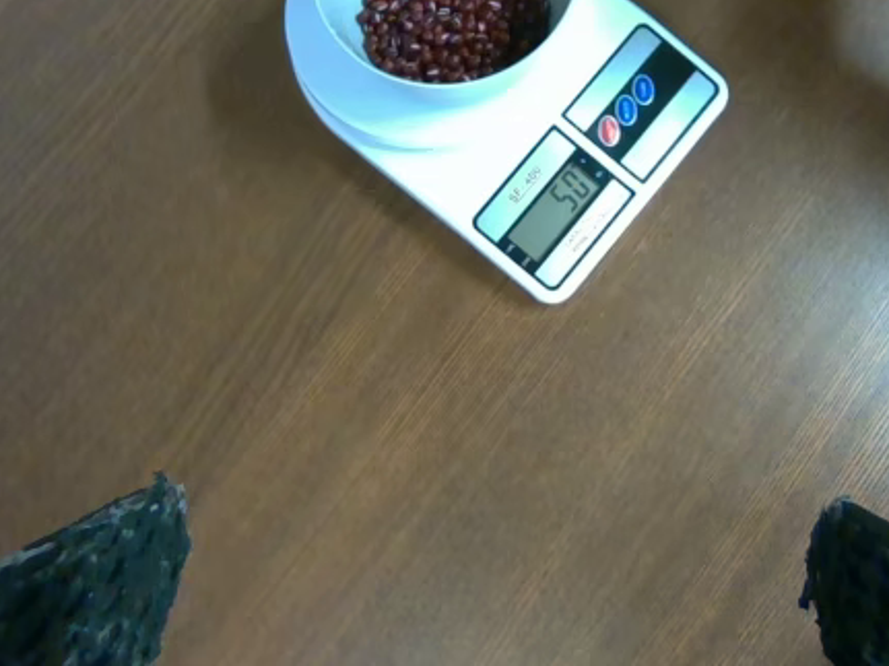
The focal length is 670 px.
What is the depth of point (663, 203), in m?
0.360
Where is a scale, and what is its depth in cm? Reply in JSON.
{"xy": [537, 168], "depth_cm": 34.3}
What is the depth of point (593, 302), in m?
0.353
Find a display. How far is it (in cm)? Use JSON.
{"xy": [560, 205], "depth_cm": 34.3}
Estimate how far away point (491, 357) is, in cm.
35.1
